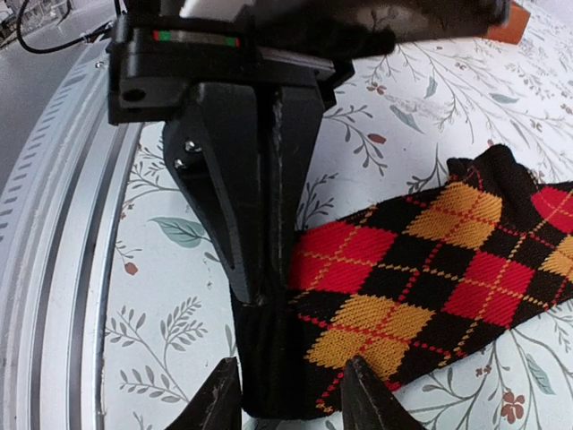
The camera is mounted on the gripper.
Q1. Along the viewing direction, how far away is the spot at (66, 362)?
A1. Around 4.4in.

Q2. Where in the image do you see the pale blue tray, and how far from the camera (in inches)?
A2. Not visible.

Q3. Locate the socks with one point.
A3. (430, 270)

